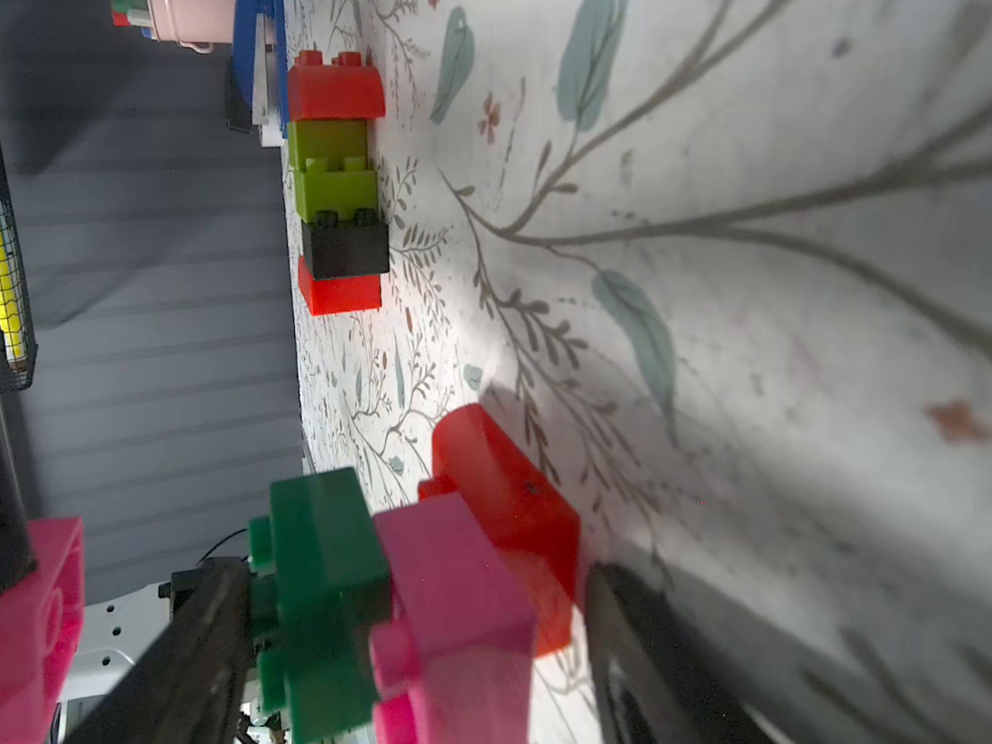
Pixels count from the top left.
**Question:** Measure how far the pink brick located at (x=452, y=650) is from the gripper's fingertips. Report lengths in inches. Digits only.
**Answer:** 0.7

